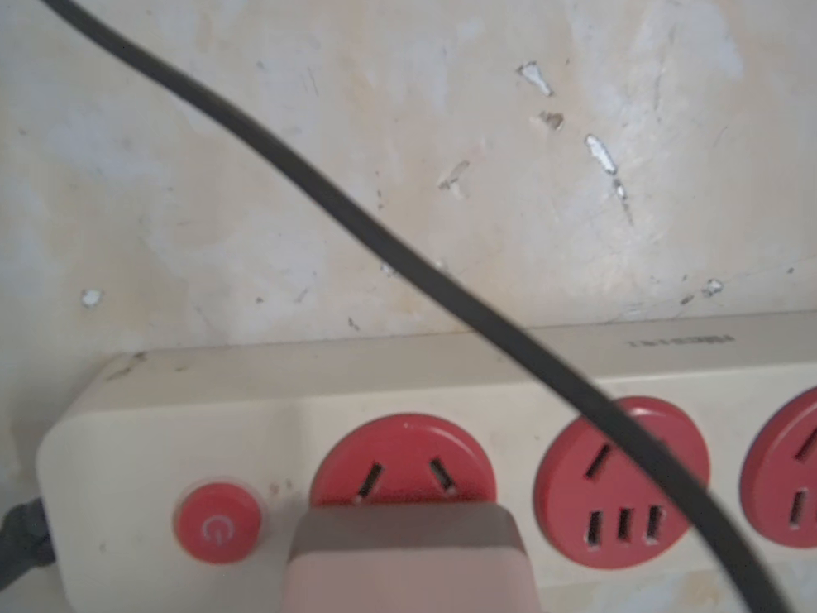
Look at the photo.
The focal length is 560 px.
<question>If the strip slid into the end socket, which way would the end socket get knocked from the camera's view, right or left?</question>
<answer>left</answer>
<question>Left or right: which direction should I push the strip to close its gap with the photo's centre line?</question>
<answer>left</answer>
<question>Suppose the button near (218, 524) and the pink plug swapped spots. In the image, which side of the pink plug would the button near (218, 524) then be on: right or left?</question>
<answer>right</answer>
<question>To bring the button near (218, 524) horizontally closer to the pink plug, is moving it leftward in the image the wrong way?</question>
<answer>yes</answer>
